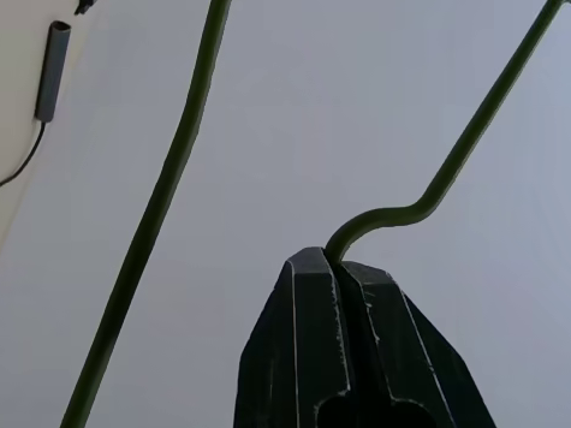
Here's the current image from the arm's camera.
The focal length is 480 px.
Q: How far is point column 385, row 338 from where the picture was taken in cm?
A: 6.5 cm
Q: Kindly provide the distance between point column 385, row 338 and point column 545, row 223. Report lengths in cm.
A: 72.1 cm
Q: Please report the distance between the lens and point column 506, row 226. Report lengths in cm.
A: 66.7 cm
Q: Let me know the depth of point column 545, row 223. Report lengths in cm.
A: 68.4 cm
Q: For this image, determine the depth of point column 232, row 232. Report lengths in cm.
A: 63.8 cm
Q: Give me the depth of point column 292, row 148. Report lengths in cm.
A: 65.8 cm
